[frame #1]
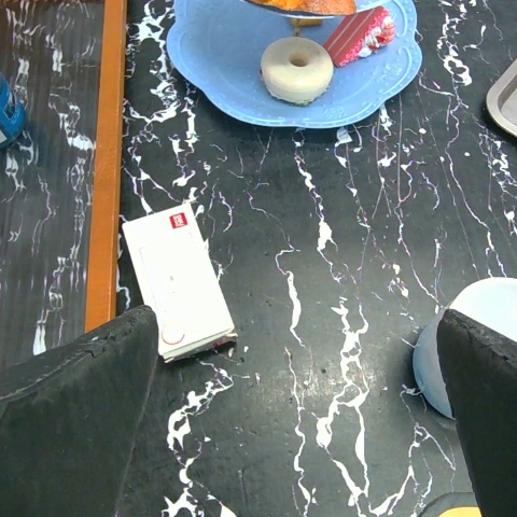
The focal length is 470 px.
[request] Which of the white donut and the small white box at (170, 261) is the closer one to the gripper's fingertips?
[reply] The small white box.
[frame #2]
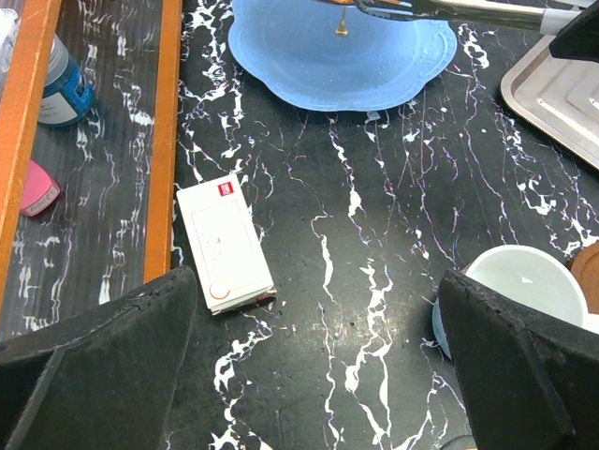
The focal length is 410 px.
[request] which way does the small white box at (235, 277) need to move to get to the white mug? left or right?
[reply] Right.
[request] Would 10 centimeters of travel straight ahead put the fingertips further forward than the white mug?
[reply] Yep.
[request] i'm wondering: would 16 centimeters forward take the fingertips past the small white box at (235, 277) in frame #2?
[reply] Yep.
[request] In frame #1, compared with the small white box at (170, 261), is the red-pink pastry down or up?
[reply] Up.
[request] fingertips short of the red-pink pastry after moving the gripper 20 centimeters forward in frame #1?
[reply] Yep.
